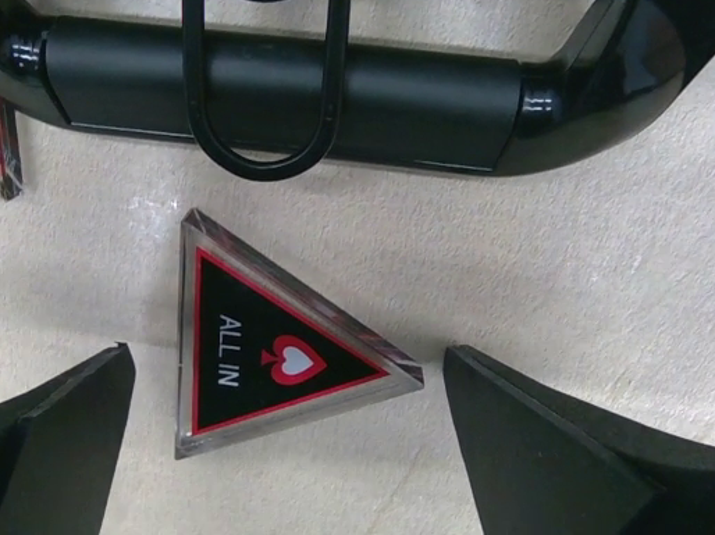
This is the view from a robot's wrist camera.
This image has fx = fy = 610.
Input: Find the left/right offset of the heart marker at (x=284, y=364) relative to the tips of the gripper. Give it in centimetres.
Output: left: 0.1
Input: the depth at the heart marker at (x=284, y=364), in centimetres? Just the number.
Output: 15.1
